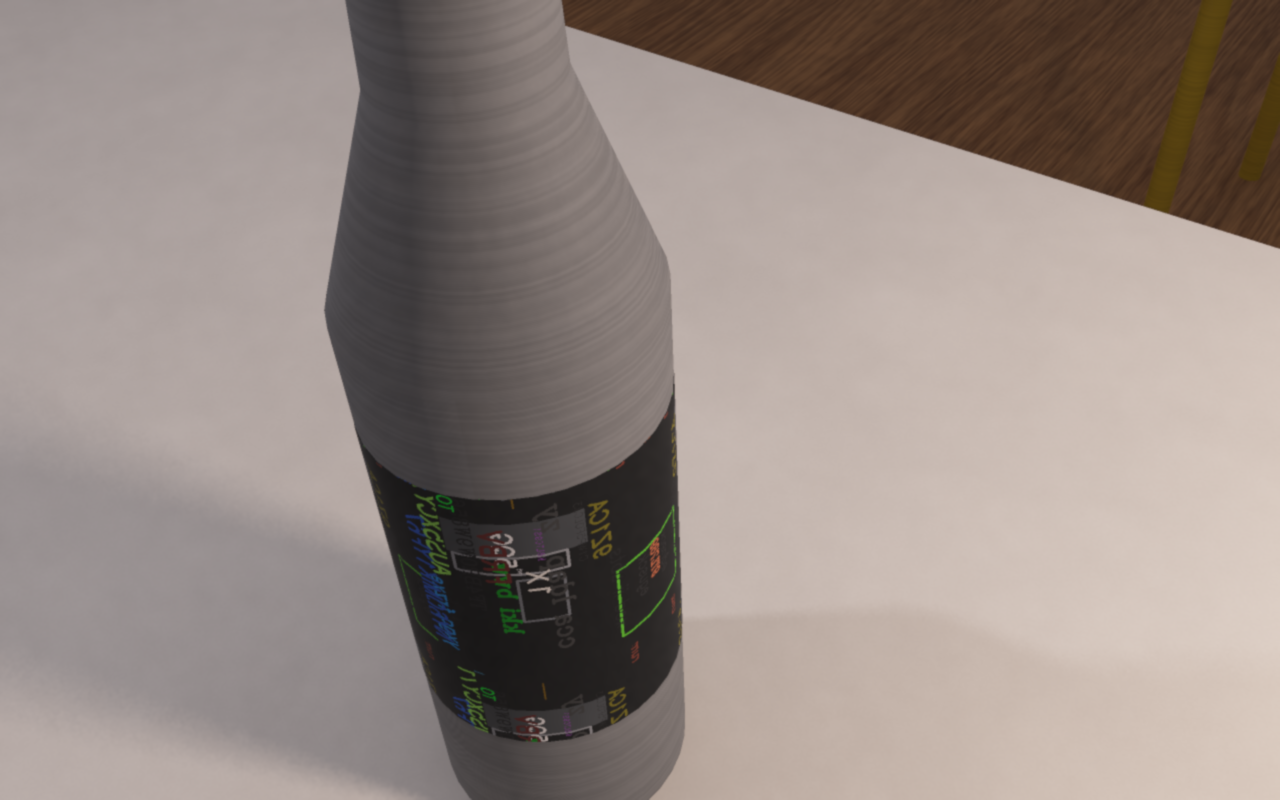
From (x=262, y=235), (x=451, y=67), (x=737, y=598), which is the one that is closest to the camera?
(x=451, y=67)

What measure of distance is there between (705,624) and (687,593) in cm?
1.2

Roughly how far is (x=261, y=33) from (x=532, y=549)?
1.564ft

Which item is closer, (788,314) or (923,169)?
(788,314)

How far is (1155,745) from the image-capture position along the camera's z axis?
0.29m

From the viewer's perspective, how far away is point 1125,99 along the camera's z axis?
182.2 centimetres

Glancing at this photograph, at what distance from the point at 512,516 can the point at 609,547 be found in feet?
0.07

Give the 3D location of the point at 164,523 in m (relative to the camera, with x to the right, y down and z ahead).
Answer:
(-0.142, 0.037, 0.358)

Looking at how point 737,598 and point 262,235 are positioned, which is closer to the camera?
point 737,598

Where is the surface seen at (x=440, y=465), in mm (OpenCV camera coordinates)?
(-33, 11, 198)

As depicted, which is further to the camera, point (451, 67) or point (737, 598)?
point (737, 598)

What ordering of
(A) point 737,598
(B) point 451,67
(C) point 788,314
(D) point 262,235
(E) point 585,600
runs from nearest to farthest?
1. (B) point 451,67
2. (E) point 585,600
3. (A) point 737,598
4. (C) point 788,314
5. (D) point 262,235

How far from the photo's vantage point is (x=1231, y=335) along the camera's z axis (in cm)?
39.9

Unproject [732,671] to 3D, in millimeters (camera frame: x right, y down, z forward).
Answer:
(24, 70, 310)

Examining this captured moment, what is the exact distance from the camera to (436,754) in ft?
0.97

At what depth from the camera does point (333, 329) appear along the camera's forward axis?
198 millimetres

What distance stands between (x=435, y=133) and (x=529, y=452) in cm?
5.4

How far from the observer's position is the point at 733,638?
1.043ft

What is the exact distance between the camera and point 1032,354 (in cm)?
39.7

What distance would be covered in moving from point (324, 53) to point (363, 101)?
43.8 cm

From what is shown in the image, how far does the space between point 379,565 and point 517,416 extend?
6.64 inches

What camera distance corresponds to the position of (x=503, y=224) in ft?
0.58

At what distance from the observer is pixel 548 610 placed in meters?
0.22
